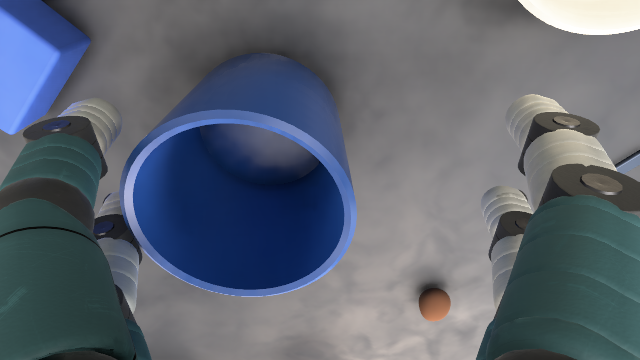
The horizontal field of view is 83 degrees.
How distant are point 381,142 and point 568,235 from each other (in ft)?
0.429

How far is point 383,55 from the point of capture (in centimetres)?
16.4

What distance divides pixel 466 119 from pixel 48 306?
0.178 metres

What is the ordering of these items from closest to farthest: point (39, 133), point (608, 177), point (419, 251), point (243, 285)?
point (608, 177) < point (39, 133) < point (243, 285) < point (419, 251)

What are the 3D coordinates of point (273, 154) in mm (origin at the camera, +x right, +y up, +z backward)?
(-24, 13, -185)

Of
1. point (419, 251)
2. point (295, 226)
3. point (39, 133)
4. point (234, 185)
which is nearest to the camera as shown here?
point (39, 133)

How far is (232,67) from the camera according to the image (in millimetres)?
141

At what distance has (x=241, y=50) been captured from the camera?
0.163 metres

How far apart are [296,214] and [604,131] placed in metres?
0.162

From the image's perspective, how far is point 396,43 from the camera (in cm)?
16.2

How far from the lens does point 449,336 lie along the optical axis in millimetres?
277

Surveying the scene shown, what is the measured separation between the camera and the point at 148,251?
0.411 feet

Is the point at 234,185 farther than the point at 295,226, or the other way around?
the point at 234,185

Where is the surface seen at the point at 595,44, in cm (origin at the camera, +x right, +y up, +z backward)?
(12.3, 6.0, -16.2)

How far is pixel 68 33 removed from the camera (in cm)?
15.0

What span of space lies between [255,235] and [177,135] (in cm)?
5.4

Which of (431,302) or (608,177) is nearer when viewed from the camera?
(608,177)

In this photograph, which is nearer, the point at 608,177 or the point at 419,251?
the point at 608,177

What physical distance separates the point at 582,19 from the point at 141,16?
0.559 ft

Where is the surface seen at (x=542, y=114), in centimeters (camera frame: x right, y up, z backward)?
(6.5, 1.9, -10.6)

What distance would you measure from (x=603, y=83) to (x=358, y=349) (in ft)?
0.773

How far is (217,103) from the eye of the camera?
0.103 meters

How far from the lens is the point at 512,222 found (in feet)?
0.401
